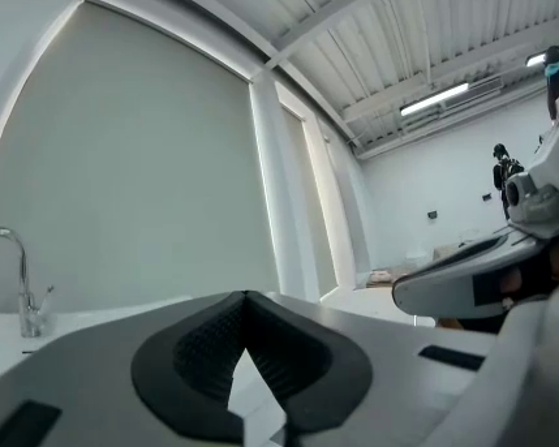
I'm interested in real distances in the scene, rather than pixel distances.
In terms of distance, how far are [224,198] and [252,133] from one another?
27.90 inches

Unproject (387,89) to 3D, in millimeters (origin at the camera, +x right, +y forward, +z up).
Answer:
(1747, 2504, 1979)

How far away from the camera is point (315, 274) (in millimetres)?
1497

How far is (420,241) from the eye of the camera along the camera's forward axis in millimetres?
3631

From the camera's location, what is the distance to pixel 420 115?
10.444 feet

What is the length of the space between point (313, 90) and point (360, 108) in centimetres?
111.6

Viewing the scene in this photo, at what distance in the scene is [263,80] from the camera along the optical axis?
1.582 metres

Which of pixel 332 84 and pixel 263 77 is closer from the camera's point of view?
pixel 263 77

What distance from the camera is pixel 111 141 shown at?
620mm

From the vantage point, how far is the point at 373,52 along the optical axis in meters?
1.831

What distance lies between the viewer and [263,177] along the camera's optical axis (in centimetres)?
150.6

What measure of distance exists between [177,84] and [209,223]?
931 mm

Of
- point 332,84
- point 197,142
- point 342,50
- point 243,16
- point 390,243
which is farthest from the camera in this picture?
point 390,243

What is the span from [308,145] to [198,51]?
1665 mm

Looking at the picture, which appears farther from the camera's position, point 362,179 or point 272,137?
point 362,179

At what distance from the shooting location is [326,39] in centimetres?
160.1

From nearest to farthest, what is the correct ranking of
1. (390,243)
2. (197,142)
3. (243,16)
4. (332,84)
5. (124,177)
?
(124,177) → (197,142) → (243,16) → (332,84) → (390,243)

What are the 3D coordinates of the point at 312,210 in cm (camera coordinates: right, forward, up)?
(34.0, 206.4, 13.2)

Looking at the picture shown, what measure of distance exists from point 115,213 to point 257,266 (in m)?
0.870

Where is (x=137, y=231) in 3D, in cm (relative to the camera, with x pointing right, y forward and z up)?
(-58.2, 68.9, -4.7)

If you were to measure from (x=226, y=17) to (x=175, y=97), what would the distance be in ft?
2.919

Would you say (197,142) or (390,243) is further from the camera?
(390,243)

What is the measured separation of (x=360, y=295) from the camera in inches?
60.10
